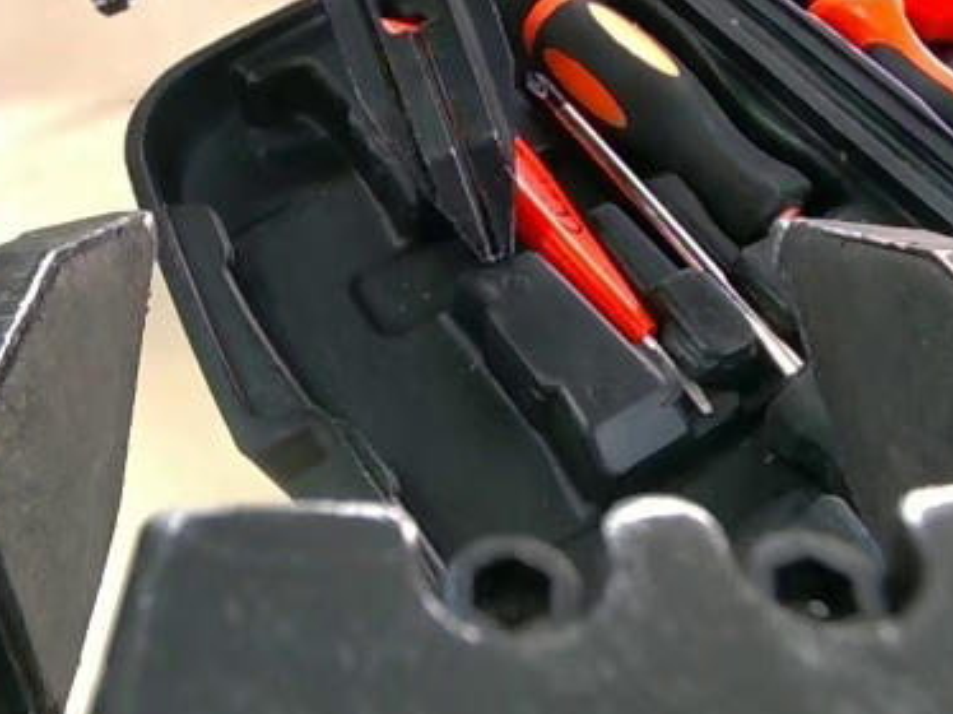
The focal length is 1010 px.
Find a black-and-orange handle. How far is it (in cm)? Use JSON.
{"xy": [625, 80], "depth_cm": 23.0}
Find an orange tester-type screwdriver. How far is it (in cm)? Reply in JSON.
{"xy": [551, 228], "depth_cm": 21.7}
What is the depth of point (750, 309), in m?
0.202
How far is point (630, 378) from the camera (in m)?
0.193
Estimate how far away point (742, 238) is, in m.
0.214
